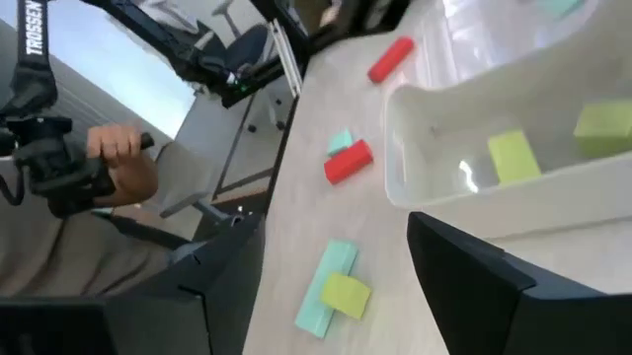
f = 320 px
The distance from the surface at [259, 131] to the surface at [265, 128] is 6.6 centimeters.
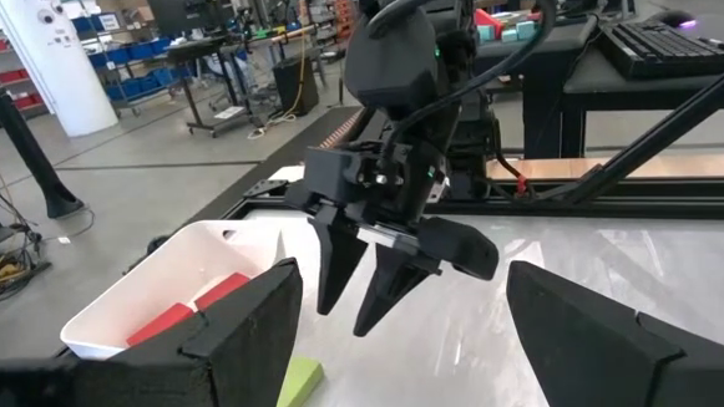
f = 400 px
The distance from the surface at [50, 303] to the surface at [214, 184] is 130.9 centimeters.
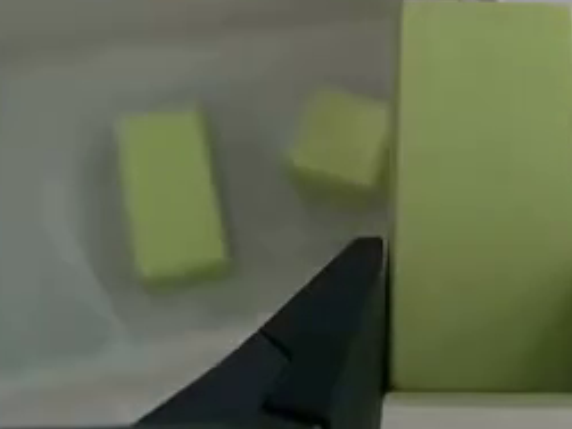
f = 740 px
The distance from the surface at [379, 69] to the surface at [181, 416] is 24.5 centimeters.
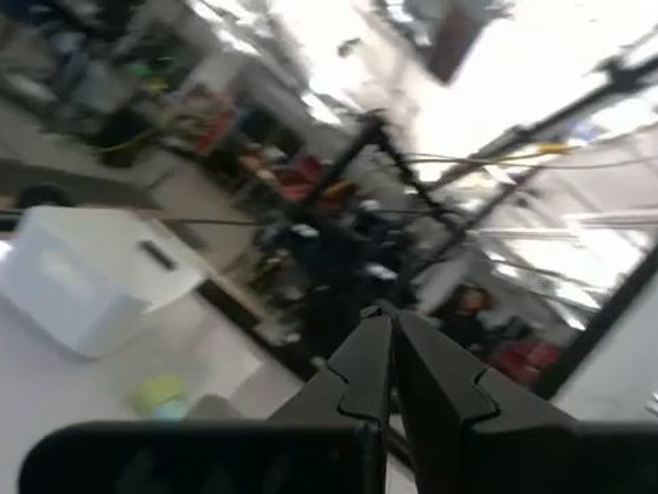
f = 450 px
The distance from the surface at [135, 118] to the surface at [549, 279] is 342.2 centimeters.
